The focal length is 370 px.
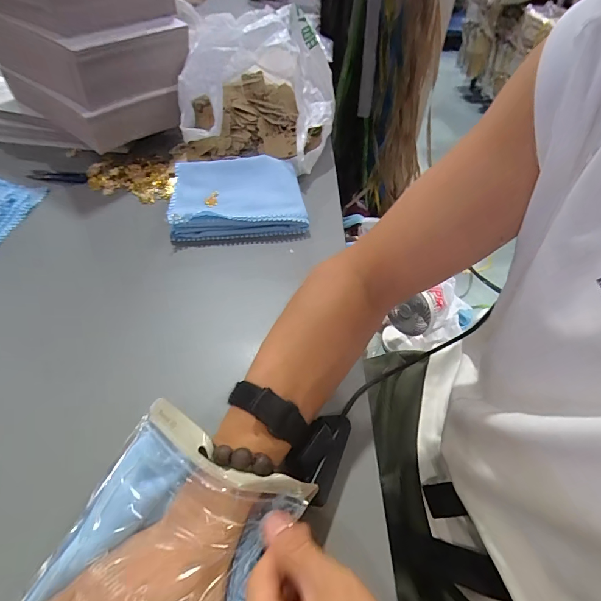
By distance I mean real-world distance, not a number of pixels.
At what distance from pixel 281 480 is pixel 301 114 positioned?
569mm

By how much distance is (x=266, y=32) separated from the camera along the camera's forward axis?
56.1 cm

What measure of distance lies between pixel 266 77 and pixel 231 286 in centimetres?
46.2

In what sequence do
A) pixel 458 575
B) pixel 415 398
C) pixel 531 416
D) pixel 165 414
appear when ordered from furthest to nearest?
pixel 415 398 > pixel 458 575 > pixel 165 414 > pixel 531 416

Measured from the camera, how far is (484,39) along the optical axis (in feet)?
7.410

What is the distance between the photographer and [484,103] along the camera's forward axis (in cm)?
238.7

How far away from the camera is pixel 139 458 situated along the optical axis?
289 mm

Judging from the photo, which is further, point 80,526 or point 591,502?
point 80,526

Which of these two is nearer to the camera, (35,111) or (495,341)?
(495,341)

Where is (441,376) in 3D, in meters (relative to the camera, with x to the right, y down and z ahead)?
(0.183, 0.098, 0.484)

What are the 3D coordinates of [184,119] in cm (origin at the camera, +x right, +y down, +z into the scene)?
(-20.3, -31.7, 64.9)

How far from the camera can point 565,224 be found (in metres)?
0.222

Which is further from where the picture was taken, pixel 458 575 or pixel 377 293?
pixel 458 575

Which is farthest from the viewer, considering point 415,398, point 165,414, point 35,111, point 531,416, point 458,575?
point 35,111

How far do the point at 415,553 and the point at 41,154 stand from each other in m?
0.799

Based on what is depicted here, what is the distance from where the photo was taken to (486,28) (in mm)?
2208

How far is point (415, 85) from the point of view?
1.189 metres

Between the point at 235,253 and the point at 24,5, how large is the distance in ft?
1.410

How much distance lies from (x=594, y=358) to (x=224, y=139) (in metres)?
0.620

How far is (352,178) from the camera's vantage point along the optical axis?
1.366 m

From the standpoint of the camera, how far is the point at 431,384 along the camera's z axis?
1.590 feet

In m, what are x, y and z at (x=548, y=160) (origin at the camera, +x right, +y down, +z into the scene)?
(0.154, -0.087, 0.230)

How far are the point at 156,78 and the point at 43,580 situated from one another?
0.670 meters
